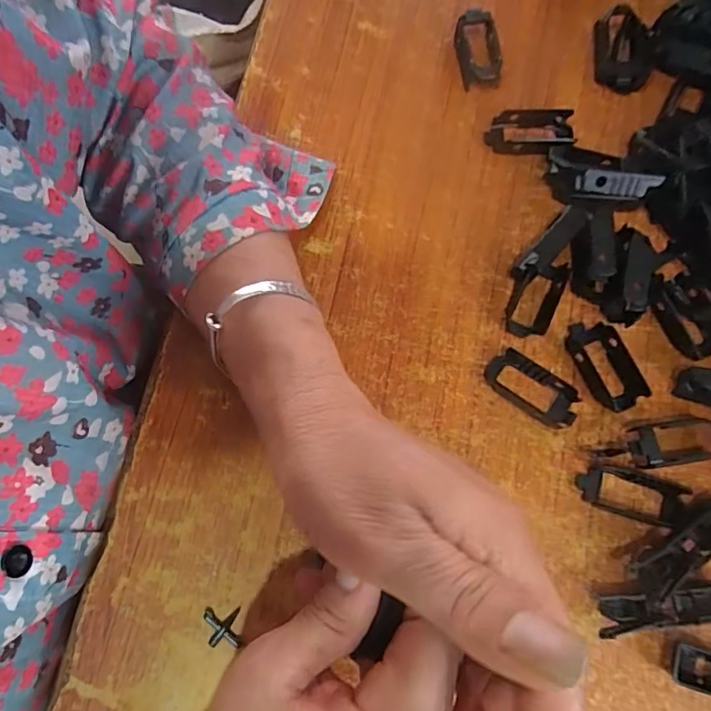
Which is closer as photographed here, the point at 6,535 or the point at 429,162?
the point at 6,535

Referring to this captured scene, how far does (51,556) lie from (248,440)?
10.7 cm

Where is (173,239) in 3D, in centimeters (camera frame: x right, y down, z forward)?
(-8.3, -5.2, 22.2)

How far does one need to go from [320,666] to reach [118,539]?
0.130 m

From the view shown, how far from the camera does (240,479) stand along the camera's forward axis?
25.7cm

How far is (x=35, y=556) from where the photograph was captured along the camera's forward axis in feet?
0.602

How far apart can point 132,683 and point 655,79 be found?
46.0 centimetres

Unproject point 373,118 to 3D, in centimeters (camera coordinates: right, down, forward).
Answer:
(0.8, -14.6, 32.9)

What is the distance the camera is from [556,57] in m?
0.355

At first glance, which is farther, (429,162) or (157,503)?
(429,162)

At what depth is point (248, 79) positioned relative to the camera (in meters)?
0.328

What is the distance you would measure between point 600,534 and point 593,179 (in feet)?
0.626

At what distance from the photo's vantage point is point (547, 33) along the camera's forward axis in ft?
1.178

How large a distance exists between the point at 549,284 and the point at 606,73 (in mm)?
144

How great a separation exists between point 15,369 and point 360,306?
17.7cm

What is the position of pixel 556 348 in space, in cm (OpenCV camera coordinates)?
(10.8, -0.2, 29.6)

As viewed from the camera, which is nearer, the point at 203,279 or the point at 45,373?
the point at 45,373

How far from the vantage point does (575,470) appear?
277 millimetres

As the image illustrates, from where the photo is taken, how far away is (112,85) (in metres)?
0.216

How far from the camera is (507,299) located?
302mm

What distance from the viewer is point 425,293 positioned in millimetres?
300

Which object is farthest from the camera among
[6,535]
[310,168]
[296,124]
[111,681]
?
[296,124]

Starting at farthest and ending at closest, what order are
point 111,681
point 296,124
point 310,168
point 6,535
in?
point 296,124, point 310,168, point 111,681, point 6,535
